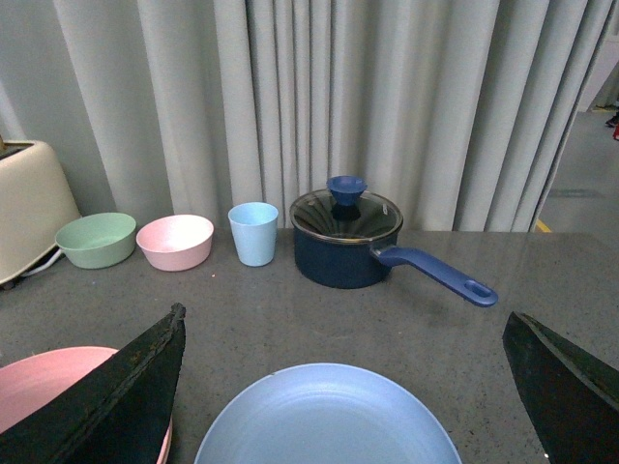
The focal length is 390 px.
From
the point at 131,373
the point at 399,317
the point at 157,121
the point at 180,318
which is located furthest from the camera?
the point at 157,121

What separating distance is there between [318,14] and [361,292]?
1.308 feet

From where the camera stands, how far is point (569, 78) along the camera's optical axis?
574 mm

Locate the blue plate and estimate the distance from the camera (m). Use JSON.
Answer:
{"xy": [329, 419], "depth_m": 0.372}

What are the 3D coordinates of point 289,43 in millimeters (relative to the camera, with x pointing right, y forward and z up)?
(-29, 554, 280)

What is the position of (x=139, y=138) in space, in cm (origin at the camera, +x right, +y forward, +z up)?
(-29.5, 66.4, 17.0)

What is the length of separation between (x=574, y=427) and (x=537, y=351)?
0.016 meters

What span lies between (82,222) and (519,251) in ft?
2.479

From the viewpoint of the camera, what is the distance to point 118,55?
0.586 meters

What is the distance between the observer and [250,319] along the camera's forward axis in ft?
1.668

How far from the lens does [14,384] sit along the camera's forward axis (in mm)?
374

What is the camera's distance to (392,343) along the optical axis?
47.4cm

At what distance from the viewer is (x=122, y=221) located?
0.670 m

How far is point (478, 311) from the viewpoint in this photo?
0.530 metres

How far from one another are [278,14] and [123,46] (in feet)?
0.817

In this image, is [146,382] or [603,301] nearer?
[146,382]

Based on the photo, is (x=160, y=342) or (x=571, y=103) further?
(x=571, y=103)

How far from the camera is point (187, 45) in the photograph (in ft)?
1.869
